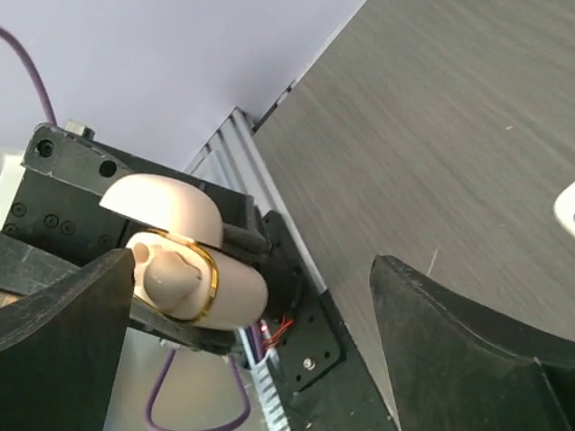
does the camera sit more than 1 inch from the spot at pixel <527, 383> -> Yes
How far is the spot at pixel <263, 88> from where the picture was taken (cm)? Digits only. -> 68.2
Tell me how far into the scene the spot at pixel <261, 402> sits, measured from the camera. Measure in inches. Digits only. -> 18.9
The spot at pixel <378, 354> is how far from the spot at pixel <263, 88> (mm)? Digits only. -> 423
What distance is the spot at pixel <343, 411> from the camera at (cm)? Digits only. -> 41.2
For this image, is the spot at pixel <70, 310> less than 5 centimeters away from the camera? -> No
